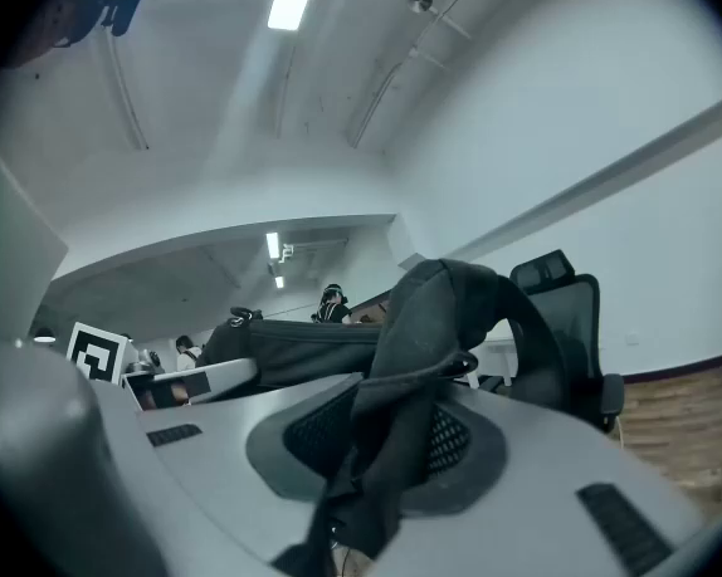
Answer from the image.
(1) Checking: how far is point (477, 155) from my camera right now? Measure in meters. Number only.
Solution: 1.1
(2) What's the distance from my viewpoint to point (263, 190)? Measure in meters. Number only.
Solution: 1.5
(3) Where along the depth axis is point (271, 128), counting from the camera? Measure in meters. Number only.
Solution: 1.6
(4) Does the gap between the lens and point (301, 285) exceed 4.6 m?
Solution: yep
